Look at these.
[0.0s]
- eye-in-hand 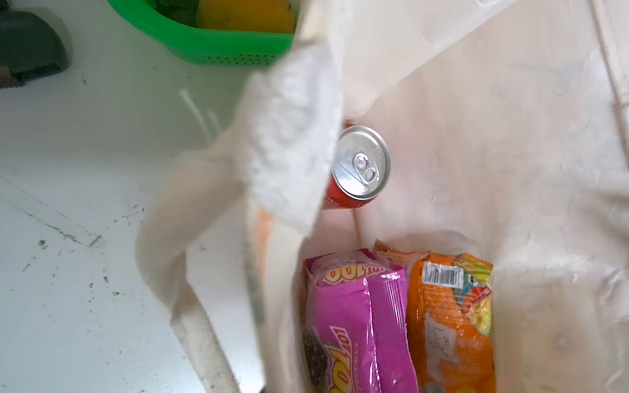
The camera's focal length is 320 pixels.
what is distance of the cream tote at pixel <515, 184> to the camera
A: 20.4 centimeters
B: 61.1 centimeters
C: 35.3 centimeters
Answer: A
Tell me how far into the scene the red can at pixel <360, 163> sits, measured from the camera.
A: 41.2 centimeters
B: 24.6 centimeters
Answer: B
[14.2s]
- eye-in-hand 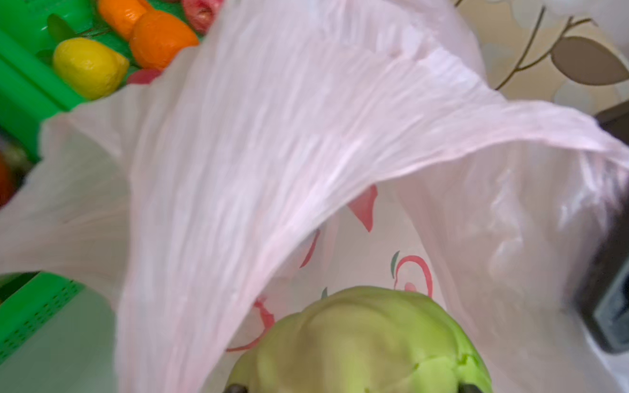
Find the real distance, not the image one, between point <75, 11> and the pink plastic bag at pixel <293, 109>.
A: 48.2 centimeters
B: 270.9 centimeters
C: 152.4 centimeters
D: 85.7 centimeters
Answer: A
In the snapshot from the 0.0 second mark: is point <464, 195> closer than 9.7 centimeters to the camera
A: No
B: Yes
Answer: A
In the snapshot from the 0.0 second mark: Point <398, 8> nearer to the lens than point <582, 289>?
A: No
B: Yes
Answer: B
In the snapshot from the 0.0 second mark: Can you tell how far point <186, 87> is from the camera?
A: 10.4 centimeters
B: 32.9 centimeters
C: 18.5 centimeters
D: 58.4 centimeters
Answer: B
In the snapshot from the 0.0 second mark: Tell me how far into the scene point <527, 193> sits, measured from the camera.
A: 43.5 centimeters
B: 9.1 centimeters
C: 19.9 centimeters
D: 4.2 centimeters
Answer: C
